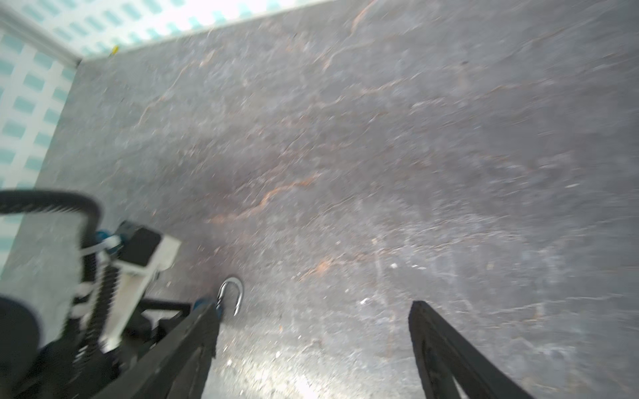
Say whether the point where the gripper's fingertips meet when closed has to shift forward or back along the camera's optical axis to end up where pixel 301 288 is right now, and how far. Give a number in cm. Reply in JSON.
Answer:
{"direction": "forward", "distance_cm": 16.6}

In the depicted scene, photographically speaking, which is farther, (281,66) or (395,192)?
(281,66)

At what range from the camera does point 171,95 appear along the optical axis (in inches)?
16.36

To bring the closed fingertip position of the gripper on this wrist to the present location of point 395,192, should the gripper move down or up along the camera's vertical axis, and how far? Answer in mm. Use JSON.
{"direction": "up", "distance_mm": 49}

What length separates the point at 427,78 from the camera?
272 millimetres

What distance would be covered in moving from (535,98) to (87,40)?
88.7 cm

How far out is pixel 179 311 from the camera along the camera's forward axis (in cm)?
27.2

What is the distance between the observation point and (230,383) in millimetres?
260

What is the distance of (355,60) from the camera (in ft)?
1.017

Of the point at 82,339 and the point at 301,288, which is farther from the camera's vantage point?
the point at 301,288

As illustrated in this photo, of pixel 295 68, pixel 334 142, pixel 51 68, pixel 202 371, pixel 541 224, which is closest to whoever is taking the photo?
pixel 202 371

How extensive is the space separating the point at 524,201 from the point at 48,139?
95.7cm

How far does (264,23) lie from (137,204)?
0.362 m

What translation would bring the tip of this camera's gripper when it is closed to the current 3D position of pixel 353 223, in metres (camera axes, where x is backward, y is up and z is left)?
(-0.165, 0.015, -0.047)

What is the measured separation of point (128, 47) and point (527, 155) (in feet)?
2.602

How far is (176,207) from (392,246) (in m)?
0.320

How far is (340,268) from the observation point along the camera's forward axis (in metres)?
0.252

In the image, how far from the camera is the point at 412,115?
267mm

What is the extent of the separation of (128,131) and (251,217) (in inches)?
13.11

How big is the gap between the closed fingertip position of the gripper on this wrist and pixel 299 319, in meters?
0.181

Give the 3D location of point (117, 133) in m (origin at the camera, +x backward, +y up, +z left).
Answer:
(-0.442, 0.106, 0.388)

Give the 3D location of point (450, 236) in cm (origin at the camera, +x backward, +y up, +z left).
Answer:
(-22.6, -4.4, -13.8)

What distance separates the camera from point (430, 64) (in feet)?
0.904

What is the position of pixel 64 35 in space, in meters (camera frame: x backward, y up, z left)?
(-0.541, 0.353, 0.607)

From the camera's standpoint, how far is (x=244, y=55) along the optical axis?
14.98 inches

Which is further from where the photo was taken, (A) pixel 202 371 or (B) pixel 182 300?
(B) pixel 182 300

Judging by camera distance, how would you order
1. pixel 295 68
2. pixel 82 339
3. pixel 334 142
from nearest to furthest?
pixel 82 339 < pixel 334 142 < pixel 295 68
